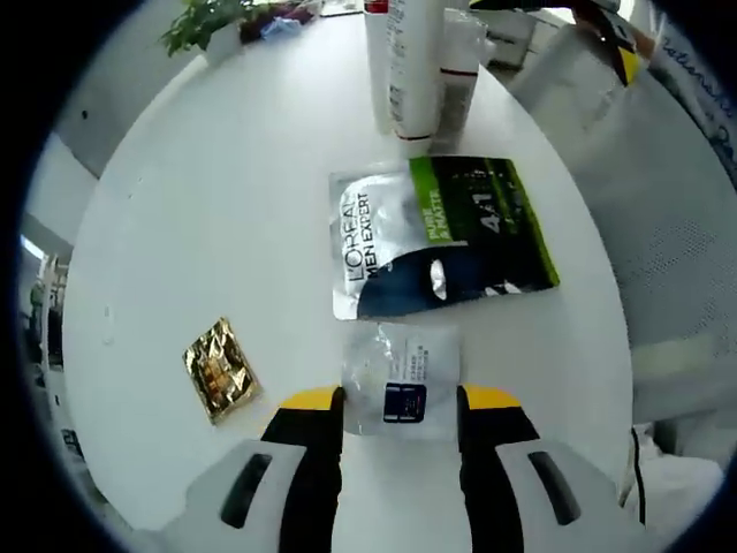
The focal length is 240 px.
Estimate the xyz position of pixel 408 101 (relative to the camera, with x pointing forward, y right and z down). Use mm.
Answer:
(118, 9, -110)

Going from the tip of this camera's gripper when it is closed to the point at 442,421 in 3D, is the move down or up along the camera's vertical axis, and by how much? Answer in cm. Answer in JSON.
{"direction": "down", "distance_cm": 2.4}

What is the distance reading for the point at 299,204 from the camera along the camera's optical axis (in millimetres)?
170

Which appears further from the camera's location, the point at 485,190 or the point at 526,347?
the point at 485,190

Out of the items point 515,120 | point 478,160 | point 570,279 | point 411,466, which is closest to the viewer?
point 411,466

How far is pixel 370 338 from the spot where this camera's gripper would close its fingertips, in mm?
24

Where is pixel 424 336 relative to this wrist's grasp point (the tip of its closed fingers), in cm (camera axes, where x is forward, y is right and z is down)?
(0.5, 2.0, -2.2)

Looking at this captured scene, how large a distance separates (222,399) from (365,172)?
0.203 metres

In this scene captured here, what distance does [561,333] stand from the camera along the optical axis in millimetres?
142

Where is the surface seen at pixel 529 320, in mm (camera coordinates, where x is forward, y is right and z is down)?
(145, 92, 25)

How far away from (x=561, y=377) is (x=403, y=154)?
0.202 metres

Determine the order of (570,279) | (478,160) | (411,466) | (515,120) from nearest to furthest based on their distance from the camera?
(411,466) → (570,279) → (478,160) → (515,120)

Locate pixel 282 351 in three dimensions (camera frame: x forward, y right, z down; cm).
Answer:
(14.1, -7.1, 4.3)

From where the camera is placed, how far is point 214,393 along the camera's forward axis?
13.1 centimetres

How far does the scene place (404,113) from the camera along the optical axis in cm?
12.7

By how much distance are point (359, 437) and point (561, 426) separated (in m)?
0.143

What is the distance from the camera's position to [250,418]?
0.128 meters

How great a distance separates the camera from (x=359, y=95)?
0.698 feet

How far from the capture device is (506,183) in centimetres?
17.2

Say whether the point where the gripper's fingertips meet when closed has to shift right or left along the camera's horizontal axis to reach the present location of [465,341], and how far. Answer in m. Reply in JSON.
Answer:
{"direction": "right", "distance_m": 0.047}

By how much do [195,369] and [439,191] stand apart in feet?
0.763

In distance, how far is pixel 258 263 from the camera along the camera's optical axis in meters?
0.158

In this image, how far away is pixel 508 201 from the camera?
168 millimetres

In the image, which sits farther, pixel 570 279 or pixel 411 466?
pixel 570 279

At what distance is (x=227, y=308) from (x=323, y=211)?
4.00 inches
